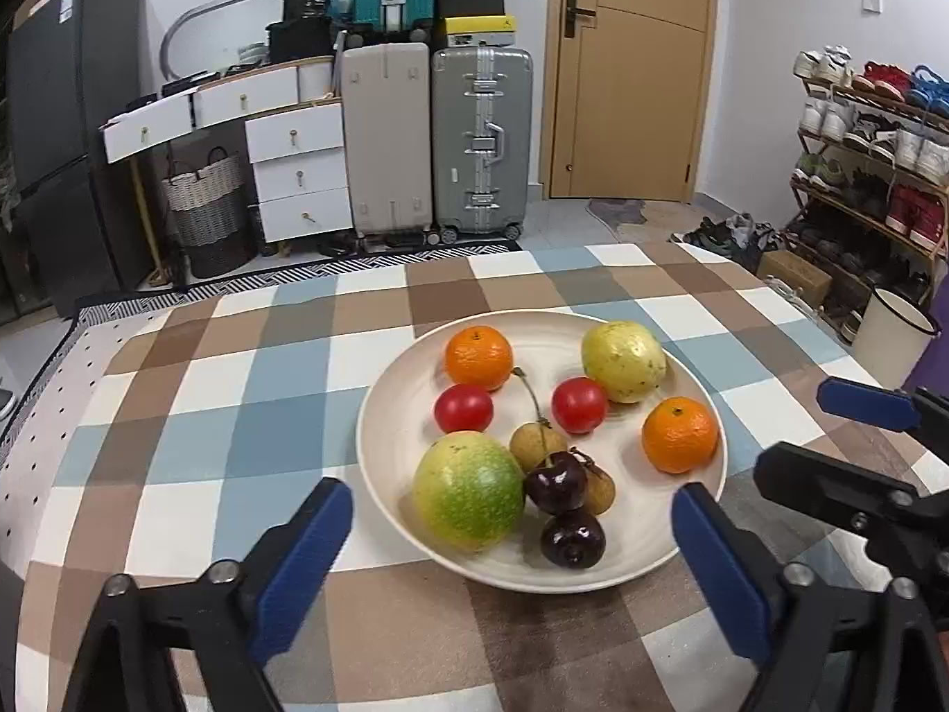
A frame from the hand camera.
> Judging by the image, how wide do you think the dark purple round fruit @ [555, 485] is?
Approximately 2.9 centimeters.
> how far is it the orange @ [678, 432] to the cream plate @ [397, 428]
About 17.9 centimeters.
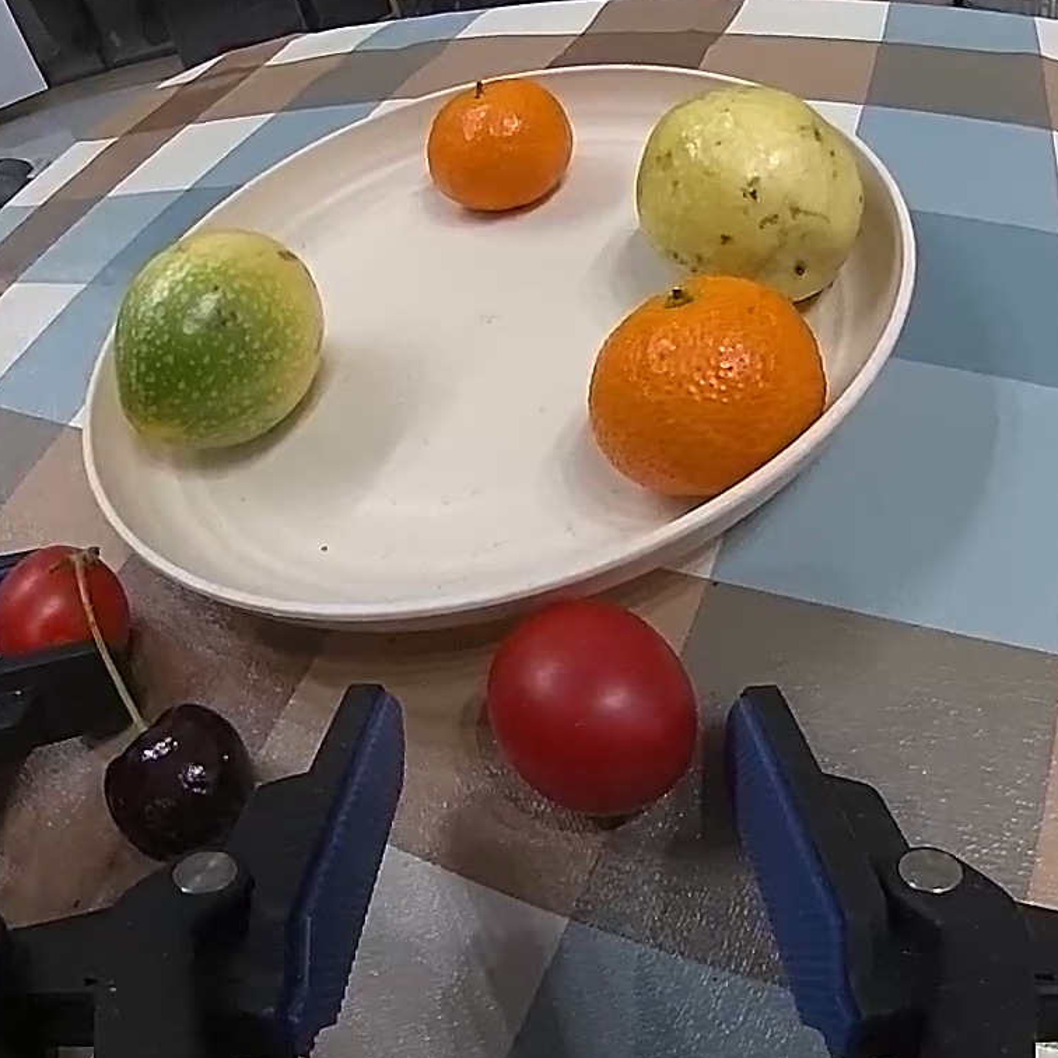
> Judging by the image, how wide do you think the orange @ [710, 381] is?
Approximately 4.4 centimeters.
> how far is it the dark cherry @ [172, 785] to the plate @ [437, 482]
About 8.8 centimeters.
